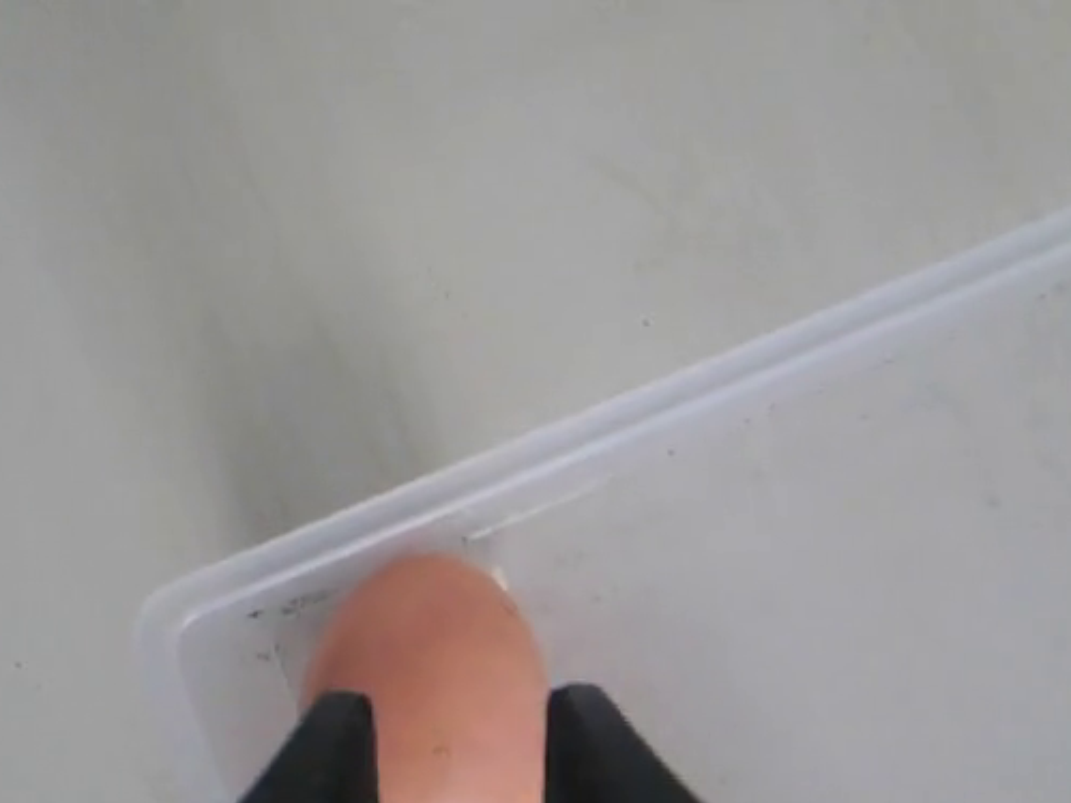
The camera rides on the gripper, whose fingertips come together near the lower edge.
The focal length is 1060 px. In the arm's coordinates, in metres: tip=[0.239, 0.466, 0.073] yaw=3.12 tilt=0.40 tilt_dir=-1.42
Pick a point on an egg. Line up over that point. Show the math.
Egg: pixel (428, 638)
Spot straight below the gripper: (468, 712)
Error right in the picture ≈ -0.007 m
Error up in the picture ≈ 0.010 m
Picture right, in the arm's axes = (cos(yaw), sin(yaw)) = (cos(3.12), sin(3.12)) = (-1.000, 0.022)
Picture up, in the arm's axes = (-sin(yaw), cos(yaw)) = (-0.022, -1.000)
Move = error right × picture right + error up × picture up = -0.007 × (-1.000, 0.022) + 0.010 × (-0.022, -1.000) = (0.007, -0.010) m
New position = tip + move = (0.239, 0.466) + (0.007, -0.010) = (0.246, 0.456) m
Length of the move = √(0.007² + (-0.010)²) = 0.012 m
Lined up to begin with (within 0.02 m)? 0.012 < 0.02, so yes
